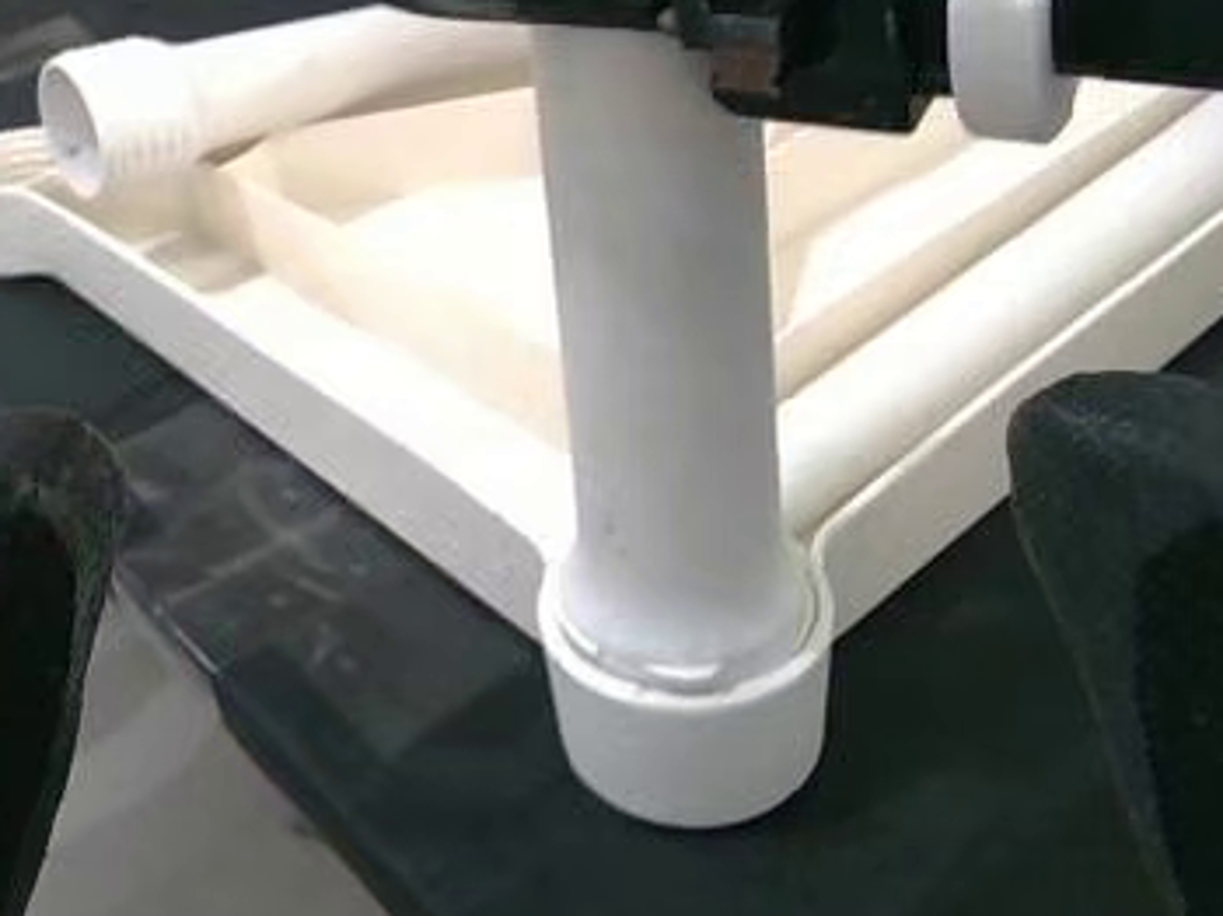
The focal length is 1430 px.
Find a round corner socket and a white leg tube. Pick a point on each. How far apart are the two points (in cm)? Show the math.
Round corner socket: at (679, 760), depth ≈ 25.4 cm
White leg tube: at (686, 617), depth ≈ 24.7 cm
Gap across the image ≈ 2.7 cm
Depth gap = 25.4 - 24.7 = 0.7 cm
Straight-line distance = √(gap across the image² + depth gap²) = √(2.7² + 0.7²) = 2.8 cm
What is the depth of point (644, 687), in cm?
25.2
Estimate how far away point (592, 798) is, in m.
0.273
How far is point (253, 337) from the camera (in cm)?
37.2
